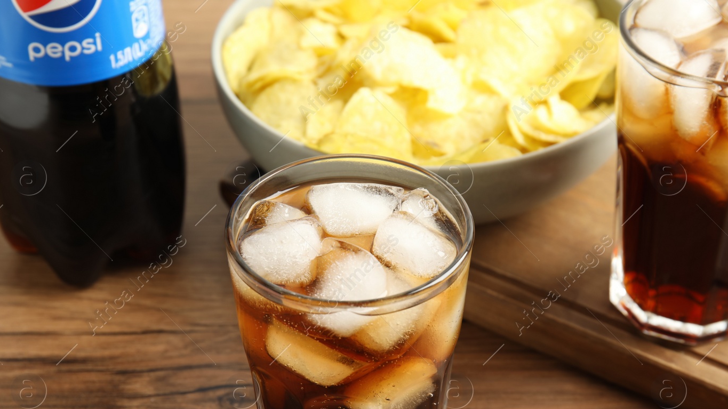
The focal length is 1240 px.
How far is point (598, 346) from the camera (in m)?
0.522
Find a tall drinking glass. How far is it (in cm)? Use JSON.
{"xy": [350, 343], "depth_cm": 40.3}
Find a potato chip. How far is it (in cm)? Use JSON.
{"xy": [415, 74], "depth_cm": 54.9}
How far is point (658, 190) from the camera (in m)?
0.505
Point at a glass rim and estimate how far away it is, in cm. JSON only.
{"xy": [351, 304], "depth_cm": 38.4}
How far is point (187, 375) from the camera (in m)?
0.531
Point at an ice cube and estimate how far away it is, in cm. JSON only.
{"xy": [353, 206], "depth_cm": 43.3}
